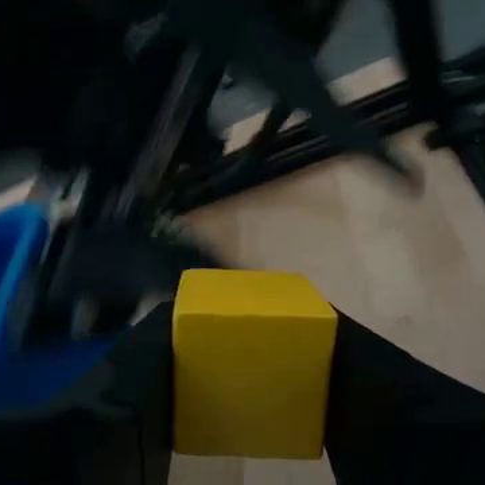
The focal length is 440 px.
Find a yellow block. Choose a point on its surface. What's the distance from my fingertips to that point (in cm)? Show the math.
Where the fingertips would meet: at (243, 322), depth ≈ 11.0 cm
Yellow block: at (256, 321), depth ≈ 8.0 cm
Ahead = object depth - fingertip depth = 8.0 - 11.0 = -3.0 cm
Right of the fingertips ≈ 0.0 cm
Down from the fingertips ≈ -0.5 cm
Straight-line distance = √(ahead² + right² + down²) = √((-3.0)² + 0.0² + (-0.5)²) = 3.0 cm
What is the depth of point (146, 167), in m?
0.162
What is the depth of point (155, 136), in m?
0.160
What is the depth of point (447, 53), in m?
0.481
